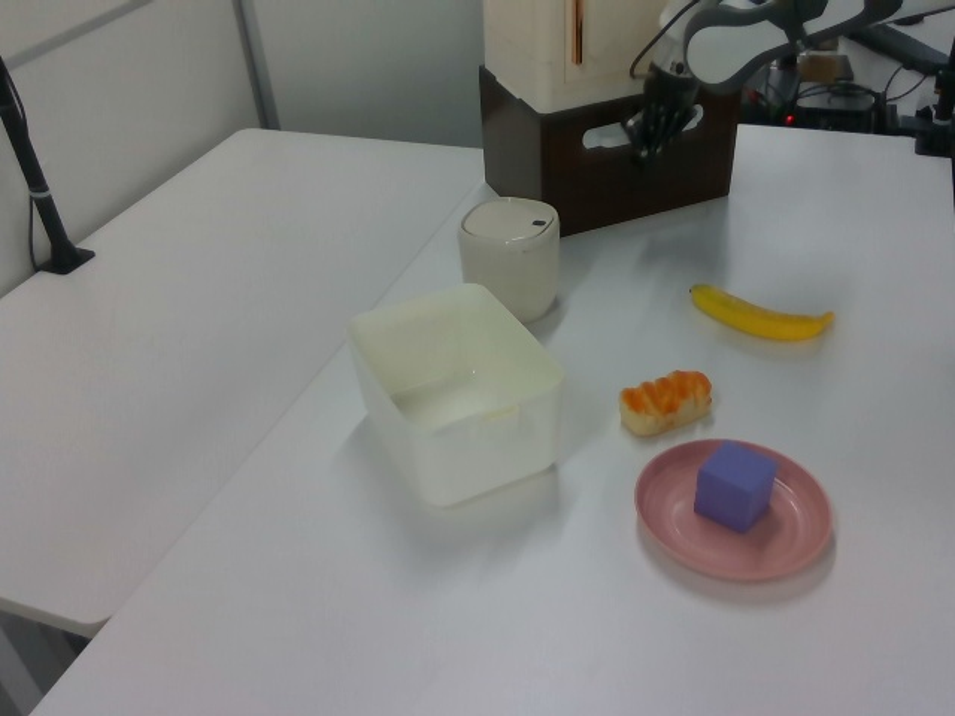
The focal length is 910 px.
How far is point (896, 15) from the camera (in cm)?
96.0
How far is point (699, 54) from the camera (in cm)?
107.7
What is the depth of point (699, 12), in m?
1.149
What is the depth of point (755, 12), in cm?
103.1
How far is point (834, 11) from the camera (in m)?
0.973
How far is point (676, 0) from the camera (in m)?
1.158
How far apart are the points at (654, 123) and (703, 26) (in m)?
0.253
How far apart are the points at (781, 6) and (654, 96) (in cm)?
28.1
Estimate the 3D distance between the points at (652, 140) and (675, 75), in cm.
12.1
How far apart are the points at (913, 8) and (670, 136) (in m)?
0.442
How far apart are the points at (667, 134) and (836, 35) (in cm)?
38.9
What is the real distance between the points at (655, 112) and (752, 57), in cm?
25.6
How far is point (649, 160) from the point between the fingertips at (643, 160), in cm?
1.1
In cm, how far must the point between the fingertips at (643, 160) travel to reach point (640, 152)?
2.5
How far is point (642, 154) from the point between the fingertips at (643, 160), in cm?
2.6
